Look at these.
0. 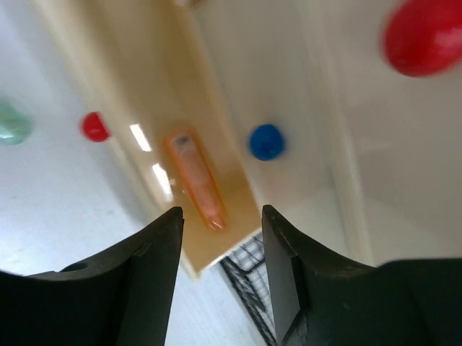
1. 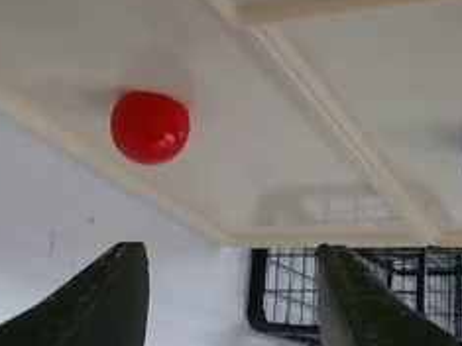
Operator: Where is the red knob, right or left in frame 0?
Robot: left
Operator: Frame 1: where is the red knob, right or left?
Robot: left
